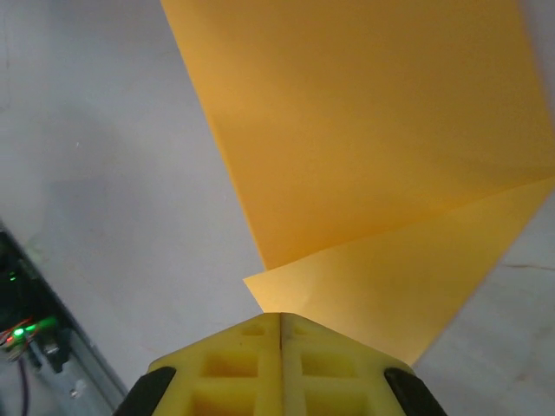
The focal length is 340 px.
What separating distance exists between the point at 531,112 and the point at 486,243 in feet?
0.129

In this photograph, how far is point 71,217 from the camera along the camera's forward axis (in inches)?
11.52

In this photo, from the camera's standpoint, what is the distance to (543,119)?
3.58 inches

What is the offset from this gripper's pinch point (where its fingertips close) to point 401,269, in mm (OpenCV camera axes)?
(43, -12, 27)

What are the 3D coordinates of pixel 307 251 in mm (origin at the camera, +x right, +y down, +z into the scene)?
(13, 19, 145)

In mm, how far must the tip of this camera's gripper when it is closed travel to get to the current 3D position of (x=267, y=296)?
70

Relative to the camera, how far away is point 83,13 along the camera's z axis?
0.769 ft

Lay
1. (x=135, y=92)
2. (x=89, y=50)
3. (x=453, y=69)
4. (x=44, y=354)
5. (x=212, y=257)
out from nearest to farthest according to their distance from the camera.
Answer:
(x=453, y=69) → (x=212, y=257) → (x=135, y=92) → (x=89, y=50) → (x=44, y=354)

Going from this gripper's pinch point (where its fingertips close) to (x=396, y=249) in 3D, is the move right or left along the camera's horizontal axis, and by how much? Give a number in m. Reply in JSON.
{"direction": "right", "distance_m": 0.042}

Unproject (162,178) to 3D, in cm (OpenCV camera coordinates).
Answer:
(-6.7, -1.8, 20.2)

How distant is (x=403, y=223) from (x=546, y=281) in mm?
42

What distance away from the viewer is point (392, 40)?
11.1 centimetres

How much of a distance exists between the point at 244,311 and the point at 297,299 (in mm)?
36

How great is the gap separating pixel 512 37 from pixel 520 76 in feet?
0.036

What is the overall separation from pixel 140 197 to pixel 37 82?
0.181 metres

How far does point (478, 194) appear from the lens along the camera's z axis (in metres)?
0.103

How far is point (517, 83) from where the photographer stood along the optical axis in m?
0.093

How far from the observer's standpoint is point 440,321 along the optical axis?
0.375ft

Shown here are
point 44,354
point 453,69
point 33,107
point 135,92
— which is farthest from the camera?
point 44,354

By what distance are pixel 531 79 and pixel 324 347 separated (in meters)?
0.089

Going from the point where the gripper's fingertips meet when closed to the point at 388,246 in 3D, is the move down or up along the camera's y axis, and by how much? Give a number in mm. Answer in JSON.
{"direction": "up", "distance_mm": 20}

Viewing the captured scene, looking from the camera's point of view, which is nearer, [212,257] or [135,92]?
[212,257]

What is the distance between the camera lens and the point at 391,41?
11.2cm

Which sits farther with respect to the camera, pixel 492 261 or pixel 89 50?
pixel 89 50

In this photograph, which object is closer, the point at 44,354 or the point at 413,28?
the point at 413,28

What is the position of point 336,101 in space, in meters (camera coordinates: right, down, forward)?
(0.023, -0.040, 0.127)

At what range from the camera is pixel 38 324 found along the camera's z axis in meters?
0.367
